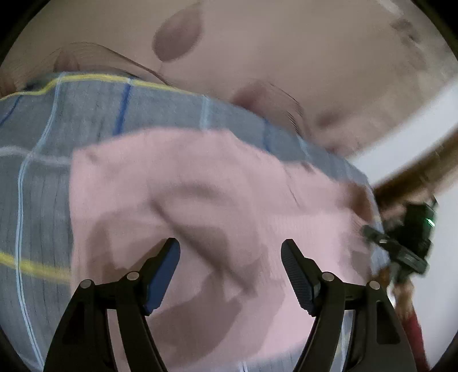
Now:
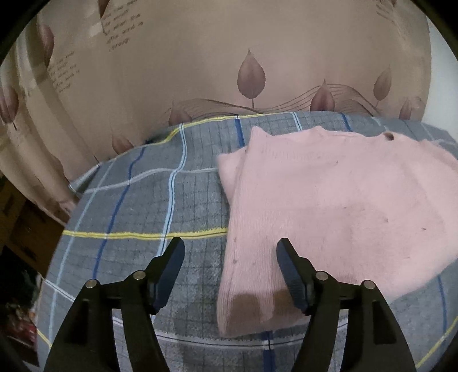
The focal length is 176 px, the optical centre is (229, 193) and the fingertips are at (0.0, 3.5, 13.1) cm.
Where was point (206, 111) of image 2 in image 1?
[99, 62]
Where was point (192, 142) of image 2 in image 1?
[62, 107]
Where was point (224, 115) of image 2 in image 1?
[117, 74]
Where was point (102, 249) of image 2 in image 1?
out of view
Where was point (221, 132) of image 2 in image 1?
[100, 101]
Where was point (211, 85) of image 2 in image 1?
[120, 29]
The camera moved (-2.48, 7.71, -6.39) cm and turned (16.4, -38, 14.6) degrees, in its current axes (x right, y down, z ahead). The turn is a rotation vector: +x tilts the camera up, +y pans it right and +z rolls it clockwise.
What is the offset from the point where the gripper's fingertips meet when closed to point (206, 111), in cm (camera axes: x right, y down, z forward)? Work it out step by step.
Match in image 1: (99, 62)
Lens distortion: too large to triangulate
Estimated depth: about 30.7 cm
Right of the camera: about -4.3 cm
Down from the camera: about -15.5 cm
From the fingertips = (right, down, depth) - fingertips = (-4.3, -15.5, 30.7) - (0.0, 3.5, 13.1) = (-4.3, -19.0, 17.6) cm
Between the fingers? no
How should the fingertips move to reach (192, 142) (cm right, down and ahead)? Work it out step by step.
Match in image 1: (62, 107)
Lens distortion: too large to triangulate
Estimated depth: about 28.9 cm
Right of the camera: about -6.4 cm
Down from the camera: about -8.7 cm
From the fingertips = (right, down, depth) - fingertips = (-6.4, -8.7, 28.9) - (0.0, 3.5, 13.1) = (-6.4, -12.2, 15.8) cm
Between the fingers? no
